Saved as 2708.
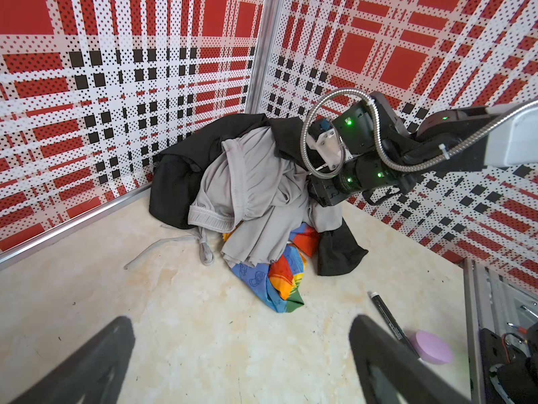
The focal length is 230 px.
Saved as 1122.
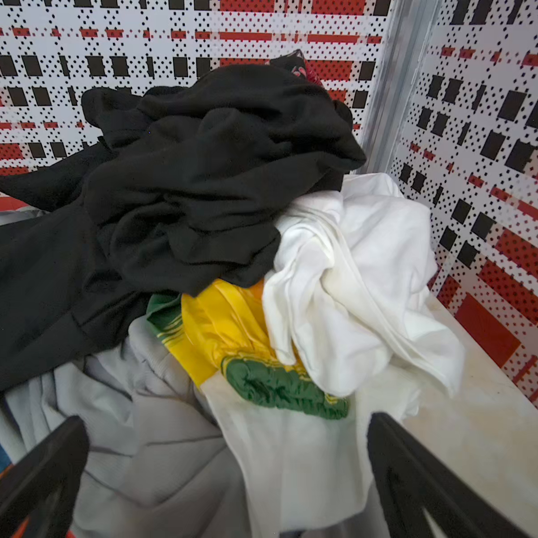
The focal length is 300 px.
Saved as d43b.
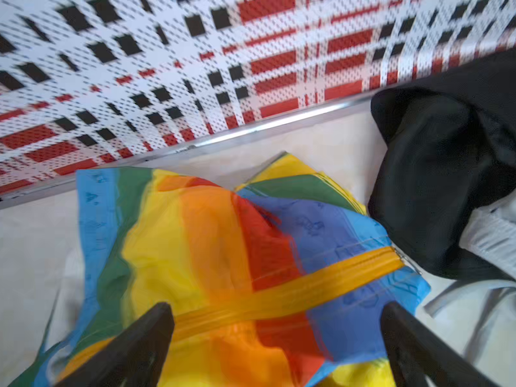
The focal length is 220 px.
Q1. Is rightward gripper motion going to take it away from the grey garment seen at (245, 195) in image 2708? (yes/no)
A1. no

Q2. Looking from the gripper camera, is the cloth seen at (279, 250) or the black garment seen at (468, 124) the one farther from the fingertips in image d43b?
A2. black garment

